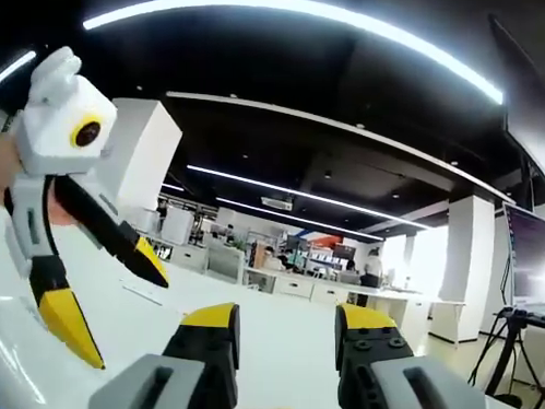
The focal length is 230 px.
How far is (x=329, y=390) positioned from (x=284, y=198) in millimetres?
4778

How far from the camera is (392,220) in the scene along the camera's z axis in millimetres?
4840

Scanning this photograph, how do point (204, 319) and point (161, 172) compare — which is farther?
point (161, 172)

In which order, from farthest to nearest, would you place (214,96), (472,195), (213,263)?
1. (472,195)
2. (214,96)
3. (213,263)

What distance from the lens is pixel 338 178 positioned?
439.0 centimetres

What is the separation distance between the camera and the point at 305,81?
2.498m

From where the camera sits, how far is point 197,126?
3.827 meters

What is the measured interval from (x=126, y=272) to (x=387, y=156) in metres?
3.614

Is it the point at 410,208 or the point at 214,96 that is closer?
the point at 214,96

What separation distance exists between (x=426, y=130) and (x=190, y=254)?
11.156 ft

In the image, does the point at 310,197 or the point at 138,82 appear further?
the point at 310,197

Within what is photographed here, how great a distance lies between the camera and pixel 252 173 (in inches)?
196.88

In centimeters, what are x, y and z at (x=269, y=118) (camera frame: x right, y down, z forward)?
(-5.9, -126.1, 322.8)

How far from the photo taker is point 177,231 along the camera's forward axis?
8.500 ft

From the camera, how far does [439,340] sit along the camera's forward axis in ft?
8.540

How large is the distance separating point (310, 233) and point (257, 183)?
1615 mm

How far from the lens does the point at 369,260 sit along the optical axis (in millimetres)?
4352

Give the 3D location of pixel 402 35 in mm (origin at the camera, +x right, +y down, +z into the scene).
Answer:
(904, -1226, 1119)

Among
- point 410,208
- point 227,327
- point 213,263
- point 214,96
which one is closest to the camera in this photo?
point 227,327

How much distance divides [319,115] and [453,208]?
3394 millimetres

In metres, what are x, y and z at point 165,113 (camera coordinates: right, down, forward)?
(-1.760, -1.474, 3.250)

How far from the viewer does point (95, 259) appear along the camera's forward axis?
57.2 cm

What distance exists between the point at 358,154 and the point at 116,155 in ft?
12.170
